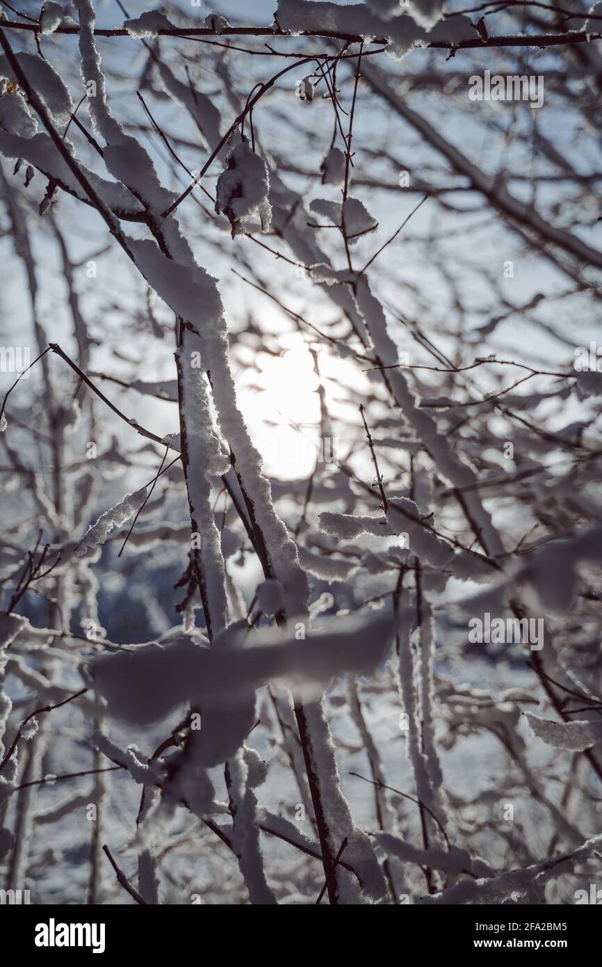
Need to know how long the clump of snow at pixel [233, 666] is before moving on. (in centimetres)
About 17.0 cm.
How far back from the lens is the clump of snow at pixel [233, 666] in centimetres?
The camera is 36.1 cm from the clump of snow at pixel [233, 666].
